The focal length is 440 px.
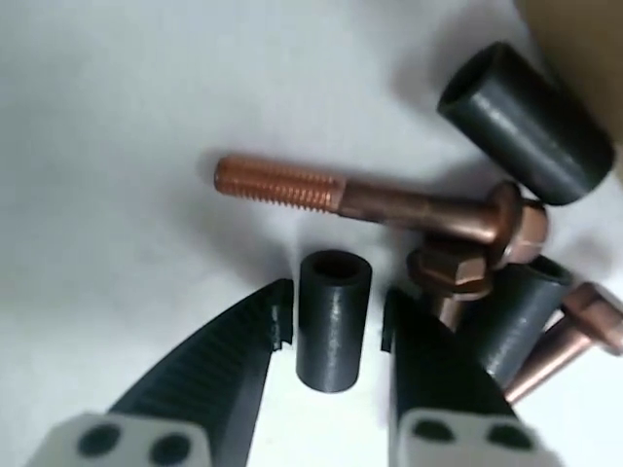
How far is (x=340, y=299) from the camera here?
9.9cm

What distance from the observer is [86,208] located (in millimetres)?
104

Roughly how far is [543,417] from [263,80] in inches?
4.68

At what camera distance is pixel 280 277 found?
11.1cm

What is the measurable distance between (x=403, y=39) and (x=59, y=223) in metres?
0.089

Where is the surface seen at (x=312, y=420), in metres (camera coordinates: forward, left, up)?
(0.131, 0.002, -0.056)

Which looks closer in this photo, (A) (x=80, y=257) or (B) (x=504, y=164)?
(B) (x=504, y=164)

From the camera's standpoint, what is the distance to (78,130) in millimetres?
96

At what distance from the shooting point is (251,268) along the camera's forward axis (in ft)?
0.360

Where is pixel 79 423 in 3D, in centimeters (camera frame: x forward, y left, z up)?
(7.6, 4.2, -3.3)

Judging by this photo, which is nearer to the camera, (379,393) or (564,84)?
(564,84)

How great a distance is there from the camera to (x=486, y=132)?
0.256ft

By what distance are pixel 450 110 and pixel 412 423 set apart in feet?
0.180

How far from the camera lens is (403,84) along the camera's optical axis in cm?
8.9

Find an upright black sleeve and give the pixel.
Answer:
[333,319]

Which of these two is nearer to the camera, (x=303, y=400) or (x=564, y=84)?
(x=564, y=84)

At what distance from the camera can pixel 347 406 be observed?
0.129m

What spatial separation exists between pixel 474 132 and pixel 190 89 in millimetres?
57

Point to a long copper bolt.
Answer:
[370,199]
